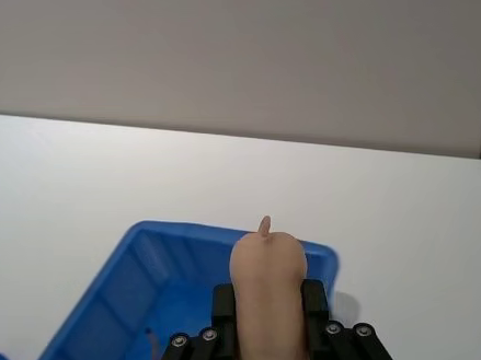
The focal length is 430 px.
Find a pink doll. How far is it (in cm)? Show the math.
Pixel: (267, 298)
Edge pixels: (235, 303), (301, 299)
Span in pixels = sqrt((301 - 235)^2 + (303 - 299)^2) = 66 px
Actual span: about 2.4 cm
Depth = focal length * actual span / span in pixels = 430 * 2.4 / 66 = 15.6 cm
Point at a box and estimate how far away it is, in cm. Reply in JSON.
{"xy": [171, 253], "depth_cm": 36.7}
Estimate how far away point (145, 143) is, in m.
0.584
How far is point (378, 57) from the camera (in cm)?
41.5
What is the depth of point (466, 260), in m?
0.356
